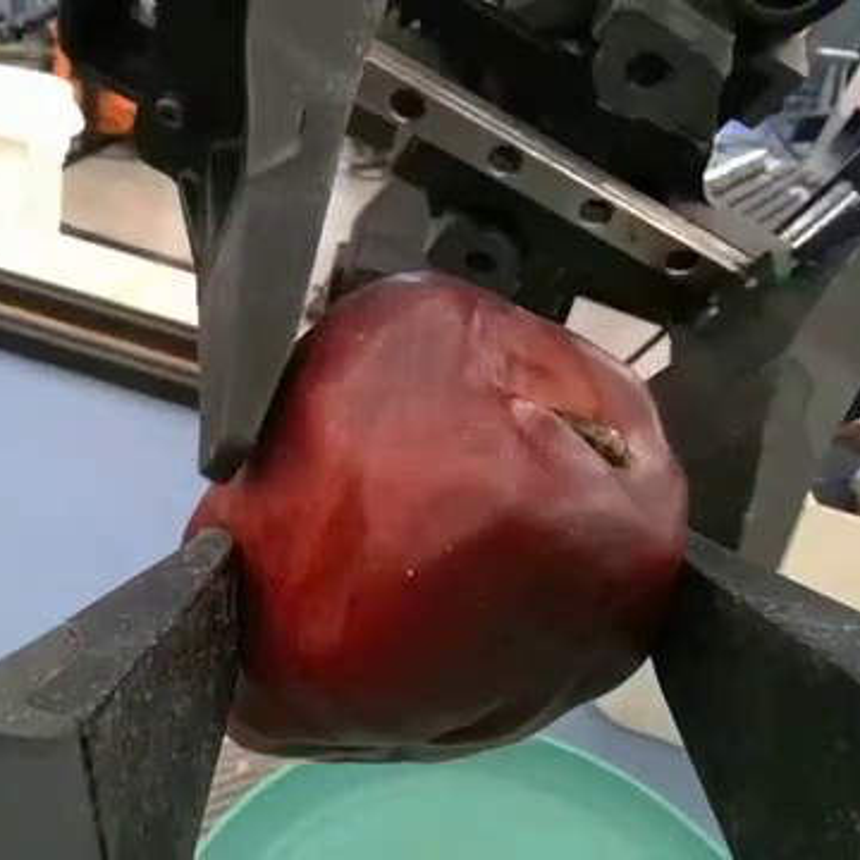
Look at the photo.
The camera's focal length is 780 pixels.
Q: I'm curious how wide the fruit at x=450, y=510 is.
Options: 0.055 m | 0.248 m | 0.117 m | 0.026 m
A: 0.055 m
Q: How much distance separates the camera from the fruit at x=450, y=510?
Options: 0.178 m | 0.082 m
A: 0.082 m
